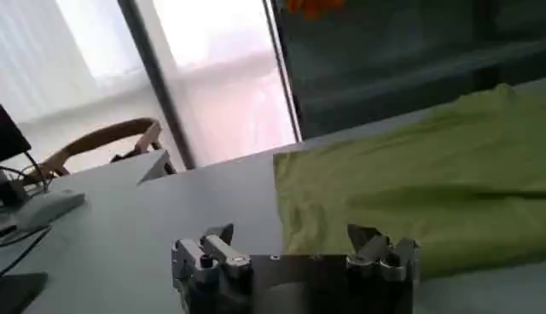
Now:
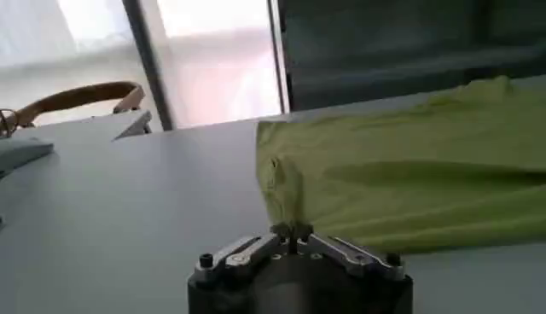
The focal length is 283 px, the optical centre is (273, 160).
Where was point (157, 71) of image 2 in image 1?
[172, 104]
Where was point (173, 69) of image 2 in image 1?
[187, 100]
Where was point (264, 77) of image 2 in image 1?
[273, 97]
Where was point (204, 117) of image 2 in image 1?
[220, 142]
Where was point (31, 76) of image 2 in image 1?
[61, 122]
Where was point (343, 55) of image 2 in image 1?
[347, 71]
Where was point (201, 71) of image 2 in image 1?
[213, 99]
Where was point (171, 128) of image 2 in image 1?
[189, 156]
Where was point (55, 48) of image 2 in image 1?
[80, 94]
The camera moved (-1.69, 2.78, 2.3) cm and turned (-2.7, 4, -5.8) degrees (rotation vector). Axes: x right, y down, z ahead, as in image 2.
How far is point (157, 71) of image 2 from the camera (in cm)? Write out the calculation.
Match in image 1: (172, 104)
Lens distortion: small
Without the rotation = (172, 104) rotated by (2.7, -4, 5.8) degrees = (155, 77)
Disparity in y = 77 − 71 = 6 px, too small to triangulate
Estimated depth ≈ 157.1 cm
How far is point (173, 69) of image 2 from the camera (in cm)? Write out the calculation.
Match in image 1: (187, 100)
Lens distortion: small
Without the rotation = (187, 100) rotated by (2.7, -4, 5.8) degrees = (171, 75)
Disparity in y = 75 − 69 = 6 px, too small to triangulate
Estimated depth ≈ 156.9 cm
